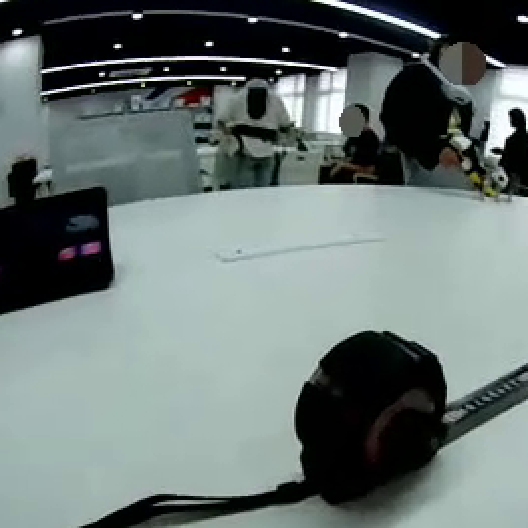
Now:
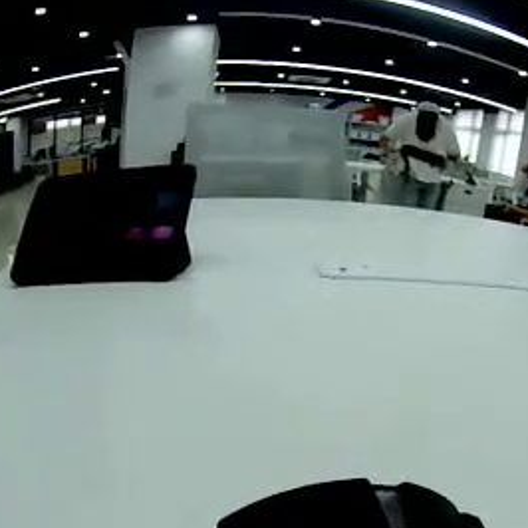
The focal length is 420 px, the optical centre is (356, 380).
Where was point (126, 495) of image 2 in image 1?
[189, 425]
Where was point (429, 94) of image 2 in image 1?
[250, 67]
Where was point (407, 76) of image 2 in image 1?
[228, 54]
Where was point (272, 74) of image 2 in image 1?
[94, 74]
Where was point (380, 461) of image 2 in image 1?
hidden
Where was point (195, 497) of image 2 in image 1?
[236, 411]
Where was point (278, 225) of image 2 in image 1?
[161, 225]
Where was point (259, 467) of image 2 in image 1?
[264, 385]
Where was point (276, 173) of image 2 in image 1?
[136, 177]
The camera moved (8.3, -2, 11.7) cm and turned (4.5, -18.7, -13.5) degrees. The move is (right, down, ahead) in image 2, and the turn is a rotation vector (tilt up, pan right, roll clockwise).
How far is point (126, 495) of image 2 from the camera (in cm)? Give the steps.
In image 1: (189, 425)
Lens distortion: too large to triangulate
Depth ≈ 17.9 cm
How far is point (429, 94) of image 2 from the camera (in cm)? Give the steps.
In image 1: (250, 67)
Lens distortion: too large to triangulate
Depth ≈ 559.8 cm
